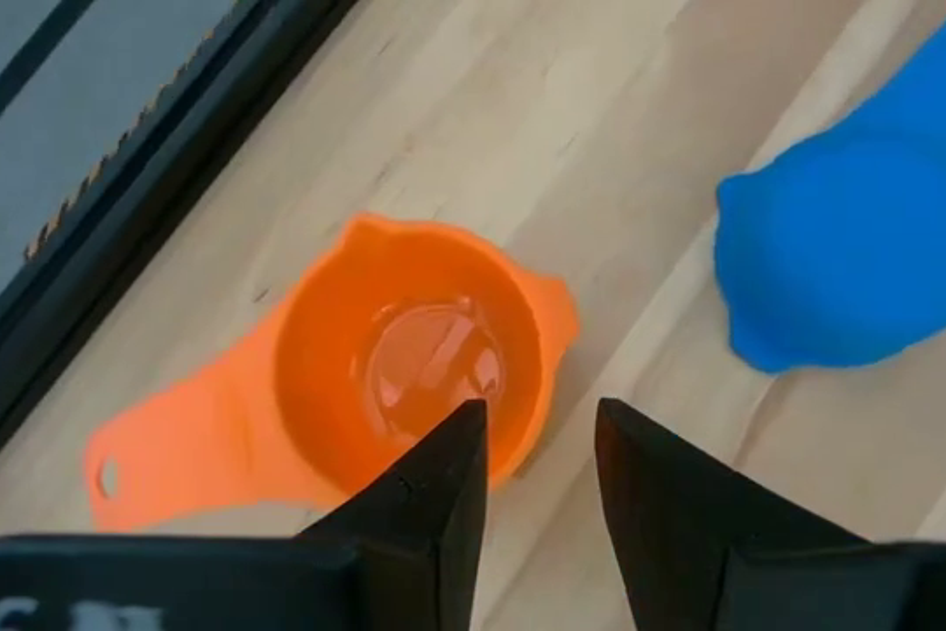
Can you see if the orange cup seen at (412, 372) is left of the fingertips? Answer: Yes
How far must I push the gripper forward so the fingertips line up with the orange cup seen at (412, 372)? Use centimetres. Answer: 5.0 cm
